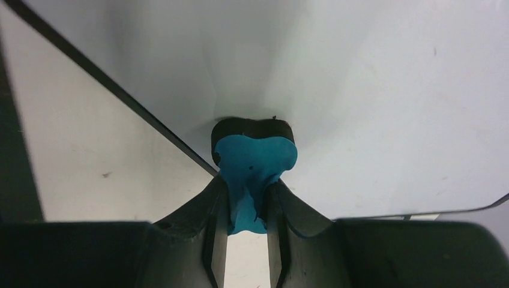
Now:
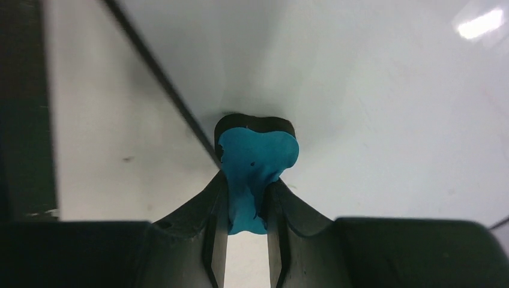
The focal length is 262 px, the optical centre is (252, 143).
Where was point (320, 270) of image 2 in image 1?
on the gripper
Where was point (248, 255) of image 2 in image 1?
[244, 254]
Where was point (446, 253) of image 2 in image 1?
on the gripper
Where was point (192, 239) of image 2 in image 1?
on the gripper
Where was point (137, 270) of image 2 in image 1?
on the gripper
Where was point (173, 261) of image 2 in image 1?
on the gripper
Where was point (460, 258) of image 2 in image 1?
on the gripper
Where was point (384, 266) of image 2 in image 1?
on the gripper
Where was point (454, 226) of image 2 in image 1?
on the gripper
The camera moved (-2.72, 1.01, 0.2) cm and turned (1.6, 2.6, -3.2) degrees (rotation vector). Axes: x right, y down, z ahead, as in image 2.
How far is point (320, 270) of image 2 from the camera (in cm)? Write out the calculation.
Match in image 1: it moves with the camera, so can't triangulate
Estimated depth ≈ 4.7 cm
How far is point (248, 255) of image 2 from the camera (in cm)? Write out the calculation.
Match in image 1: (244, 254)
Lens distortion: small
Without the rotation = (244, 254) rotated by (-1.6, -2.6, 3.2) degrees = (225, 262)
Shift in x = 225 − 248 = -23 px
Pixels from centre = 225 − 252 = -27 px
Depth = (focal length × move right − pixels from centre × move ahead) ÷ shift = (262 × (-2.72) − (-27) × 0.2) ÷ (-23) = (-712.64 − (-5.4)) ÷ (-23) = -707.24 ÷ (-23) = 30.7 cm
